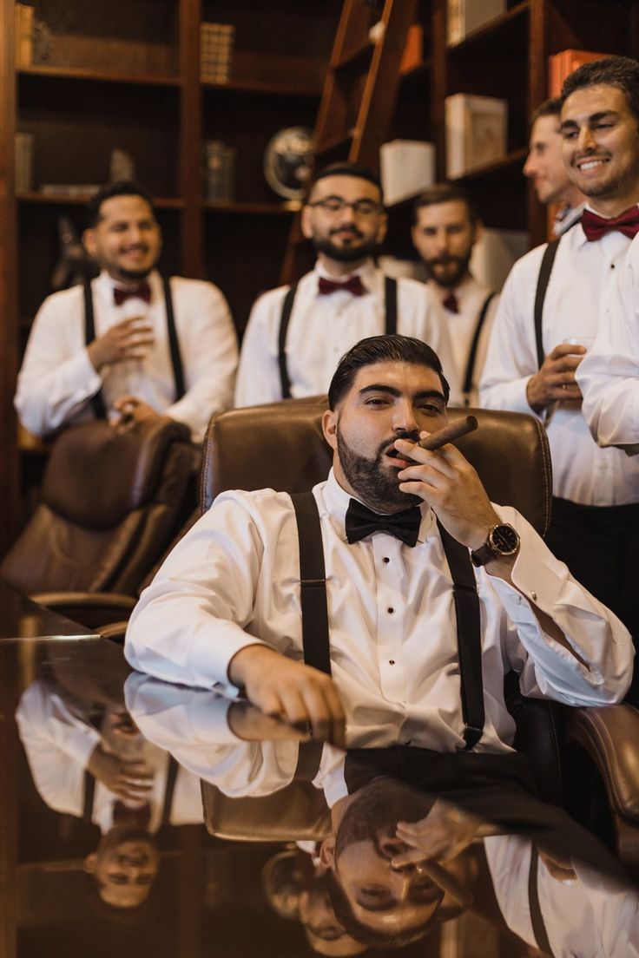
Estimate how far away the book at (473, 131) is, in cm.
410.5
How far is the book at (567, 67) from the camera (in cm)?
340.6
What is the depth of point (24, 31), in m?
4.86
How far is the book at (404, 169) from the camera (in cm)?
432.8
